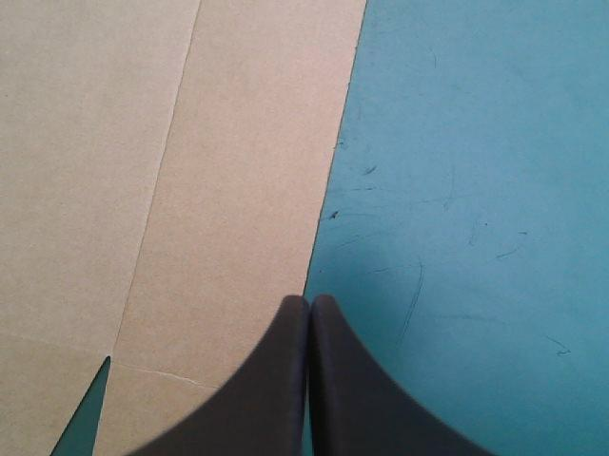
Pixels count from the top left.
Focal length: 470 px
I'm wondering how far point <305, 125> is from point <466, 121>. Give it in inches. Reply in plain English. approx 3.5 inches
What's the camera's distance to the box at <190, 142>, in inches? Reply in plain English. I'd say 10.8 inches.
Please determine how far apart point <600, 194> and point <84, 316> are. Give it in inches. Reply in plain English. Roughly 11.5 inches in a straight line.
